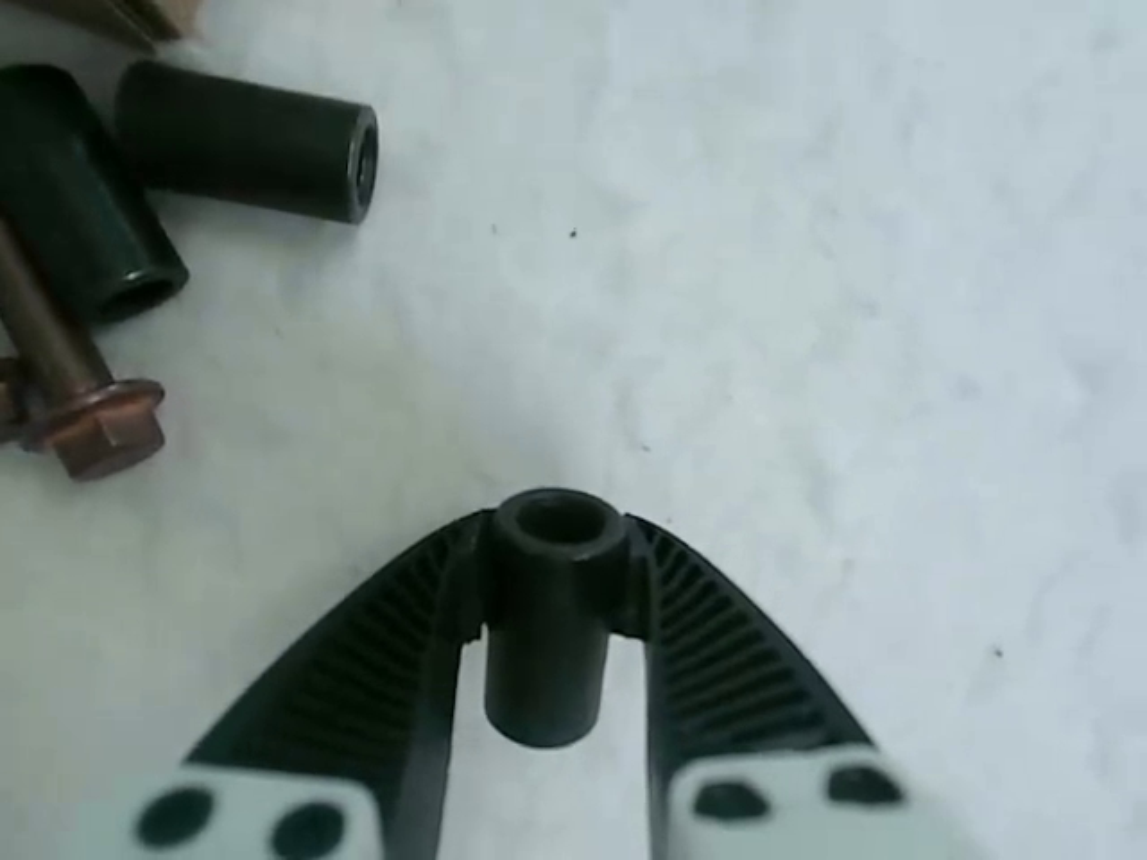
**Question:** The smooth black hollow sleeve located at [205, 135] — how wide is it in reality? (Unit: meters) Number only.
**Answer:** 0.019

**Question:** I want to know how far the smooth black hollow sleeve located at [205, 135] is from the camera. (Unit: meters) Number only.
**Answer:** 0.129

